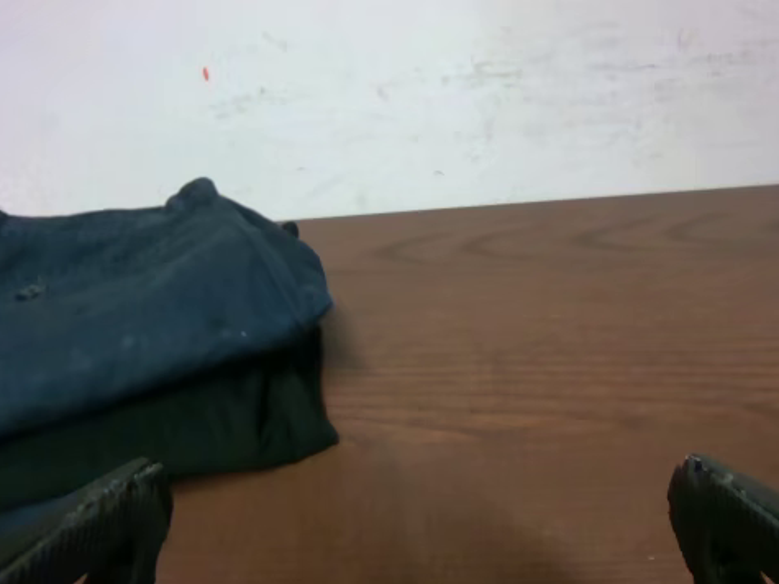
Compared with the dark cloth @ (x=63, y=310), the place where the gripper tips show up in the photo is lower.
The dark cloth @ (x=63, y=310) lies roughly 0.265 metres from the fingertips.
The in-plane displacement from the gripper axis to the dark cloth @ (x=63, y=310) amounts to 0.189 metres to the left and 0.058 metres down.
